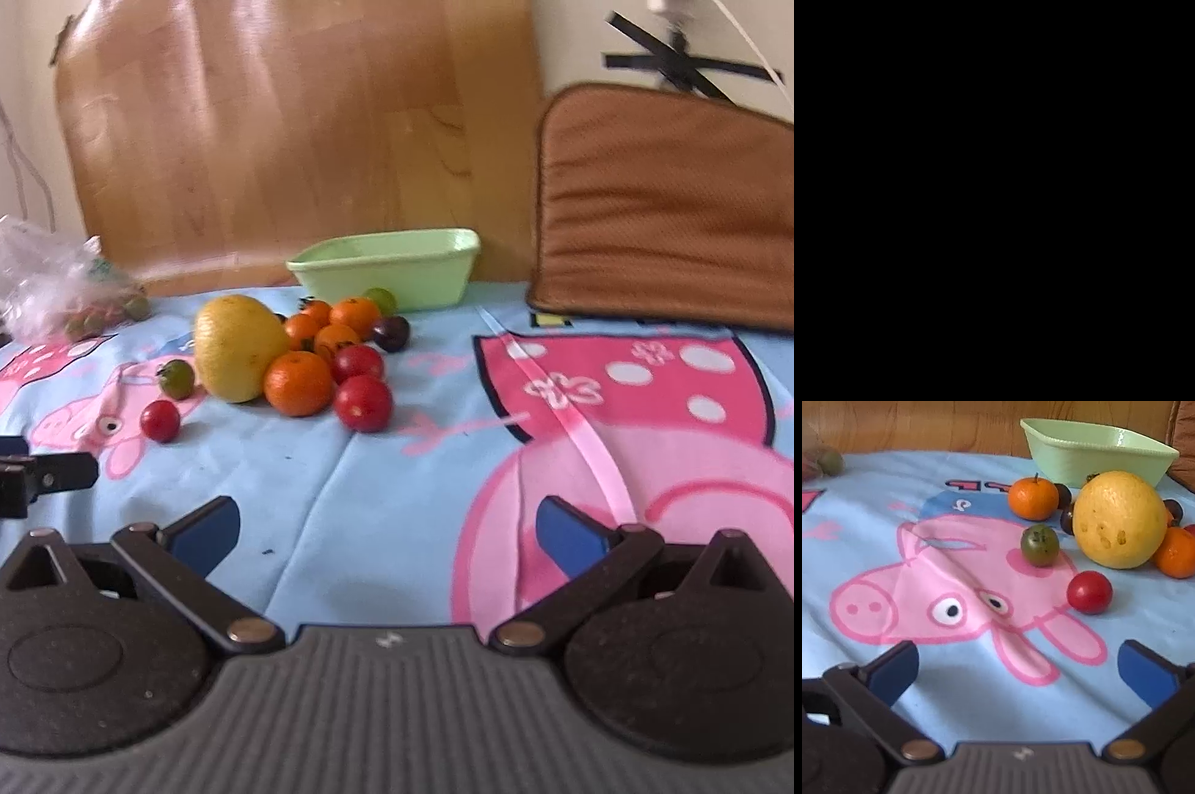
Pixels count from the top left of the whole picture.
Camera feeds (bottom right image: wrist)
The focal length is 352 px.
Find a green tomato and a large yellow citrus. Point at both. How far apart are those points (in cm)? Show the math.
Green tomato: pixel (1039, 545), depth ≈ 22.3 cm
Large yellow citrus: pixel (1118, 519), depth ≈ 21.0 cm
Difference across the image ≈ 5.1 cm
Depth difference = 22.3 − 21.0 = 1.3 cm
Straight-line distance = √(difference across the image² + depth difference²) = √(5.1² + 1.3²) = 5.3 cm
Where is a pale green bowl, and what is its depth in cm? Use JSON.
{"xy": [1096, 458], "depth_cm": 34.2}
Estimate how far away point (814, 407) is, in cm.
44.3
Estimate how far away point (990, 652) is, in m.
0.167
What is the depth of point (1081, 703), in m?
0.143
